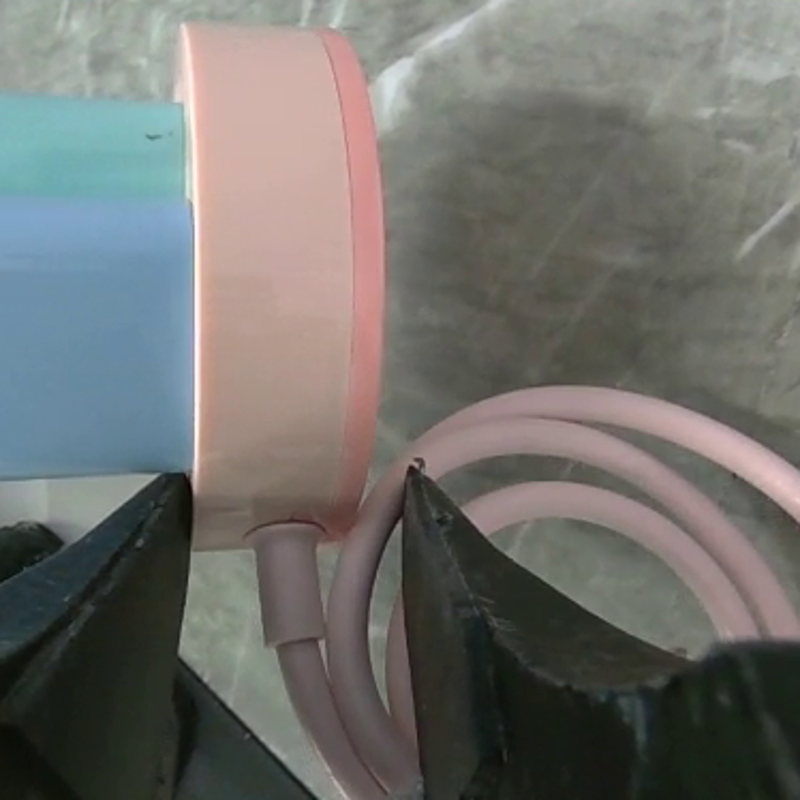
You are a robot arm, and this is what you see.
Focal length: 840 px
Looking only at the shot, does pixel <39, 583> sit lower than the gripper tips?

Yes.

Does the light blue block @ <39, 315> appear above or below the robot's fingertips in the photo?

Above.

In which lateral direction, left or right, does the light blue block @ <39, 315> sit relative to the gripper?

Left.

